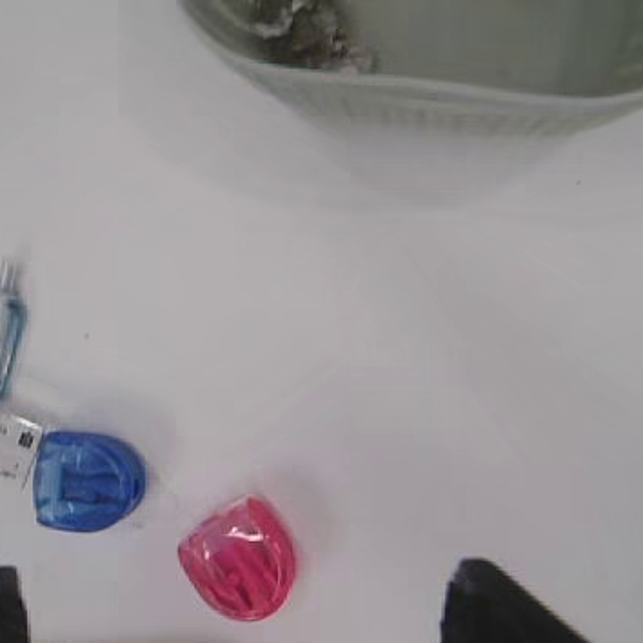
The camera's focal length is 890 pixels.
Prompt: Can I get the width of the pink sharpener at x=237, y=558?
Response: 0.039 metres

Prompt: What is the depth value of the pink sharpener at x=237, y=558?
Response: 0.322 metres

